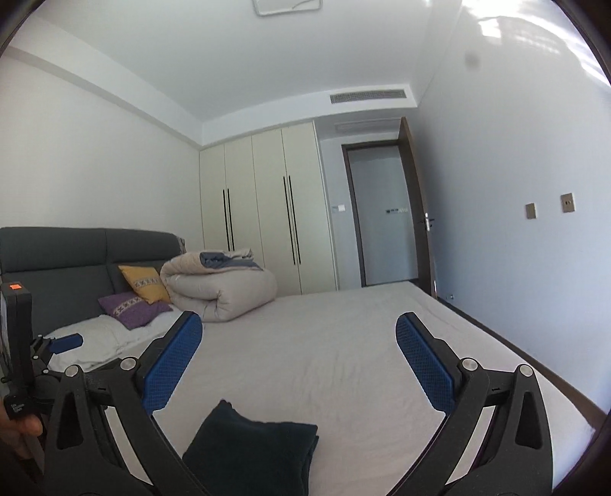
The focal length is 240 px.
Do you think the pillows seen at <134, 305> or the point at <143, 153> is closer to the camera? Use a full sentence.
Answer:
Depth-wise, of the pillows seen at <134, 305> and the point at <143, 153>, the nearer is the pillows seen at <134, 305>.
I'm trying to figure out if the point at <193, 290> or the point at <265, 68> is closer to the camera. Which? Use a full sentence.
Answer:
Between the point at <193, 290> and the point at <265, 68>, the lens is nearest to the point at <193, 290>.
Distance of the pillows seen at <134, 305> relative to the point at <132, 146>? Use a full sentence.
Answer:
Measured in 3D, the distance from the point at <132, 146> to the pillows seen at <134, 305> is 1.68 meters.
Where along the depth axis is the point at <164, 418>, counting from the camera? Use a full sentence.
Answer:
The range from the camera to the point at <164, 418> is 0.40 meters.
I need to know which is nearer the camera, the point at <132, 146> or the point at <410, 383>. Use a full sentence.
Answer:
Checking the point at <132, 146> against the point at <410, 383>, the one with less depth is the point at <410, 383>.
How far is the point at <180, 77> from me, looking through this camera? Use a full sentence.
Answer:
From the viewpoint of this photo, the point at <180, 77> is 1.82 meters away.
Estimate how far the point at <265, 68> lies from the point at <193, 290> in the physical scene. Use a full sentence.
Answer:
The real-world distance between the point at <193, 290> and the point at <265, 68> is approximately 2.36 meters.
Kindly provide the distance between the point at <164, 418> and the point at <410, 383>. Use a full sentence.
Answer:
The vector from the point at <164, 418> to the point at <410, 383> has a length of 0.61 meters.
